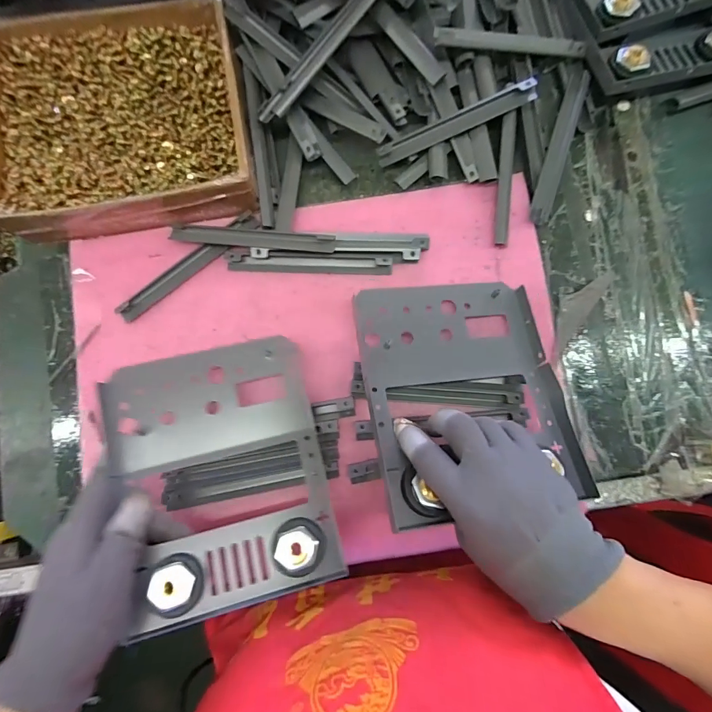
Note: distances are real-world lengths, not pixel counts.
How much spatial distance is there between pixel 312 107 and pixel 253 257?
146 millimetres

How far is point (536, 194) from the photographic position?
0.360 metres

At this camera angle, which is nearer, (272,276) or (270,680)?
(270,680)

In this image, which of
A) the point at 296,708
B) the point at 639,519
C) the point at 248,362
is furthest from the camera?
the point at 639,519

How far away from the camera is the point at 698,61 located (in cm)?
36.3

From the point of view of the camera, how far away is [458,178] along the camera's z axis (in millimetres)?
372

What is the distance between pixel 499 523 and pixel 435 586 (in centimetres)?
7.1

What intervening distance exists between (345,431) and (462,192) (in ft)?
0.795

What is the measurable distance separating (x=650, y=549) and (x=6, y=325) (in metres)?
1.138

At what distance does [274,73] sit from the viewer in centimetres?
34.9

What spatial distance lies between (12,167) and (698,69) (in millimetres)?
608

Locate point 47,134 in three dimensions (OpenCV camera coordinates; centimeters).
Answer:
(-27.1, -19.5, 35.0)

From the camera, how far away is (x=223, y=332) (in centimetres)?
35.7

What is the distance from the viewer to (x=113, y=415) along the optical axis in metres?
0.301

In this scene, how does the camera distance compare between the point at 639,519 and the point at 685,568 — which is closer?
the point at 685,568

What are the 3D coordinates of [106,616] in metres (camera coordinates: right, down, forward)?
(-0.156, 0.163, 0.248)

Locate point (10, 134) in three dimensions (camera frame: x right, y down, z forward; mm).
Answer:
(-294, -189, 339)

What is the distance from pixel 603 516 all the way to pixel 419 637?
2.992ft

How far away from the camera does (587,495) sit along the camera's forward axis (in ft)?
0.944

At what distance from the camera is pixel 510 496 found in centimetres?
24.0

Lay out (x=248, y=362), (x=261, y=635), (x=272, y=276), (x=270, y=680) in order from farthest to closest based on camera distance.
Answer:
(x=272, y=276), (x=248, y=362), (x=261, y=635), (x=270, y=680)

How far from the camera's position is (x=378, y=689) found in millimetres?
212
